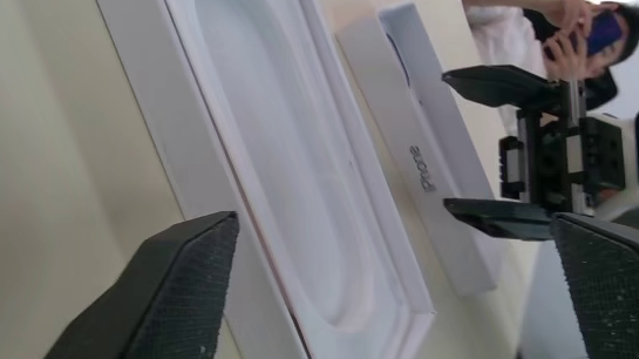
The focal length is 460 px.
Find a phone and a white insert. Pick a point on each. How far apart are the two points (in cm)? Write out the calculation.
Phone: at (605, 27), depth: about 98.3 cm
White insert: at (389, 51), depth: about 28.5 cm
Difference across the image: about 57.9 cm
Depth difference = 98.3 - 28.5 = 69.8 cm
Straight-line distance = sqrt(difference across the image^2 + depth difference^2) = sqrt(57.9^2 + 69.8^2) = 90.7 cm
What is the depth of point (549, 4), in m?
0.982
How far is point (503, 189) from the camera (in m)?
0.291
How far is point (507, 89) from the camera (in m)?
0.248
